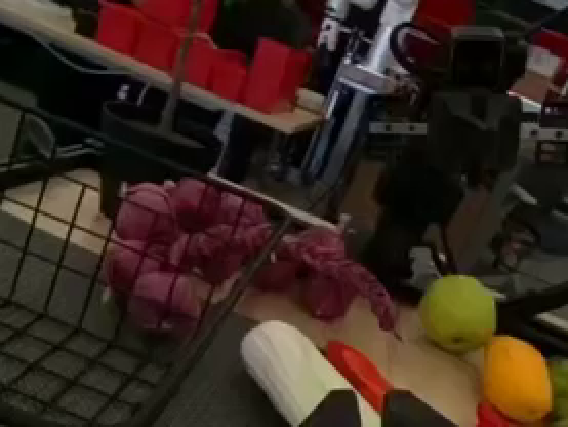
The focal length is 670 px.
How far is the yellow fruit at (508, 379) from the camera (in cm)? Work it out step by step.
Actual size ≈ 5.2 cm
Edge pixels: (484, 379), (548, 379)
Size in the image = 548 − 484 = 64 px
Distance from the camera = focal length × actual size / size in the image = 670 × 5.2 / 64 = 54.4 cm
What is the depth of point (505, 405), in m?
0.556
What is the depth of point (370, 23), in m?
2.692
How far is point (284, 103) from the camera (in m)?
2.511
